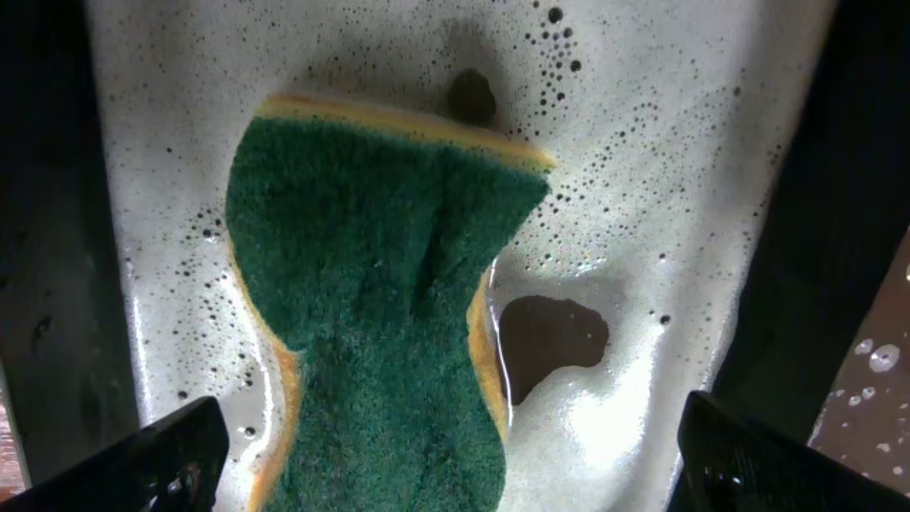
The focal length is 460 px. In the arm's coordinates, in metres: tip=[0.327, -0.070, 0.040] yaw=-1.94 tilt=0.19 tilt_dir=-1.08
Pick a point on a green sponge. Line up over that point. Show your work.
Green sponge: at (378, 285)
Going straight down, the gripper lands at: (444, 377)
Gap right in the picture ≈ -0.014 m
Gap up in the picture ≈ 0.026 m
Picture right, in the arm's axes = (cos(yaw), sin(yaw)) = (cos(-1.94), sin(-1.94)) = (-0.361, -0.933)
Picture up, in the arm's axes = (-sin(yaw), cos(yaw)) = (0.933, -0.361)
Move = gap right · picture right + gap up · picture up = -0.014 · (-0.361, -0.933) + 0.026 · (0.933, -0.361) = (0.029, 0.004) m
Target = tip + move = (0.327, -0.070) + (0.029, 0.004) = (0.356, -0.066) m
Distance to move = √(0.029² + 0.004²) = 0.029 m
Lined up before moving (within 0.02 m)? 0.029 ≥ 0.02, so no
